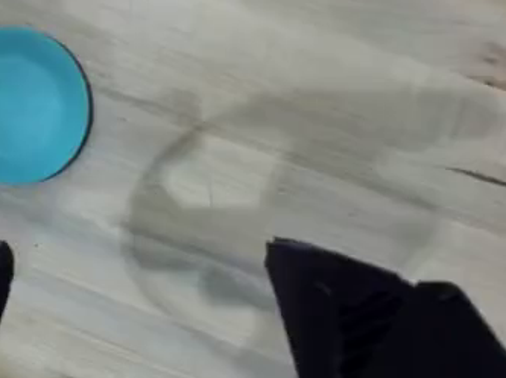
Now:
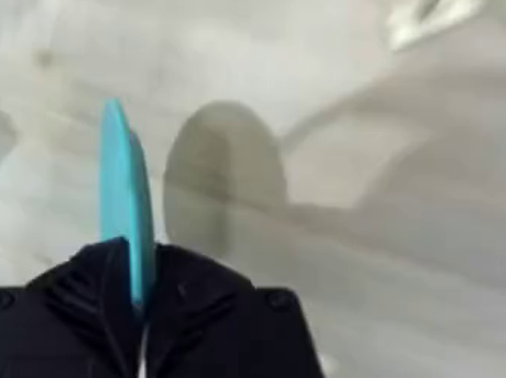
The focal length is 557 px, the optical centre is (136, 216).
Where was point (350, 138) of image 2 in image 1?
[203, 51]
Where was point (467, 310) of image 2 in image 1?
[278, 183]
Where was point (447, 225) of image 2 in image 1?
[267, 119]
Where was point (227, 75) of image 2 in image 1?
out of view
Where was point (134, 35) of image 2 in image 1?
out of view
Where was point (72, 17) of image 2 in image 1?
out of view
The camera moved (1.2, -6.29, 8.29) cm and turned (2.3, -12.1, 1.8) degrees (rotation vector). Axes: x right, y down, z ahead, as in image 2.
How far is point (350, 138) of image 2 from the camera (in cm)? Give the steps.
Match in image 1: (203, 51)
Lens distortion: small
Without the rotation = (203, 51) rotated by (-2.3, 12.1, -1.8) degrees = (321, 64)
Disparity in y = 64 - 138 = -74 px
Pixels from centre = 64 - 216 = -152 px
Depth = (focal length * move down - pixels from centre * move ahead) / disparity = (557 * (-6.29) - (-152) * 8.29) / (-74) = (-3503.53 - (-1260.08)) / (-74) = -2243.45 / (-74) = 30.3 cm
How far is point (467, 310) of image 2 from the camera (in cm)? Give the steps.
Match in image 1: (278, 183)
Lens distortion: small
Without the rotation = (278, 183) rotated by (-2.3, 12.1, -1.8) degrees = (411, 197)
Disparity in y = 197 - 310 = -113 px
Pixels from centre = 197 - 216 = -19 px
Depth = (focal length * move down - pixels from centre * move ahead) / disparity = (557 * (-6.29) - (-19) * 8.29) / (-113) = (-3503.53 - (-157.51)) / (-113) = -3346.02 / (-113) = 29.6 cm
